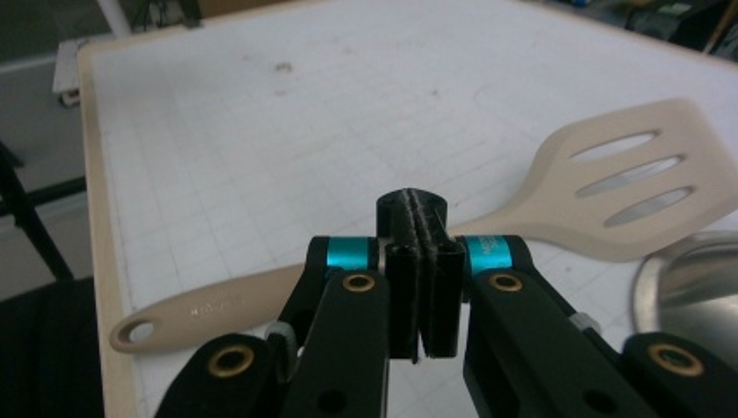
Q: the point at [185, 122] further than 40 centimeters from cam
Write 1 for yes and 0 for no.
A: 0
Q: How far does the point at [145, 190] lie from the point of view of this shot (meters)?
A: 0.249 meters
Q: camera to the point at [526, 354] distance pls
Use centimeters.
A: 5.1 centimeters
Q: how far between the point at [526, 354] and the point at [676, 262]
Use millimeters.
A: 189 millimeters
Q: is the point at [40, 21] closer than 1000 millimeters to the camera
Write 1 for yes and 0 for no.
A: 0
